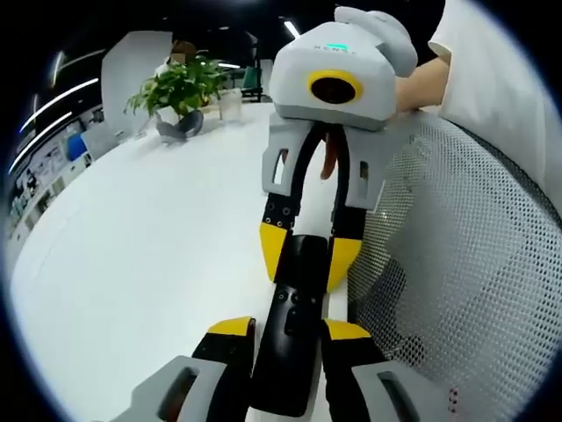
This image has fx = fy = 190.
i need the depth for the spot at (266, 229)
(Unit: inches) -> 5.7 in or so.
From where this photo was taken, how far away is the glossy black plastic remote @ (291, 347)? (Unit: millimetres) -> It's 102 mm away.
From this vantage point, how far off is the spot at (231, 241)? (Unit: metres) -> It's 0.197 m away.
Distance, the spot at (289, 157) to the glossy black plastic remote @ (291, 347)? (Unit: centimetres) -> Best guess: 13.1 cm.
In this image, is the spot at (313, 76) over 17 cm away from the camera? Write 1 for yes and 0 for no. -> 0
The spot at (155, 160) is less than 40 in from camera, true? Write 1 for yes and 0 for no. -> 1
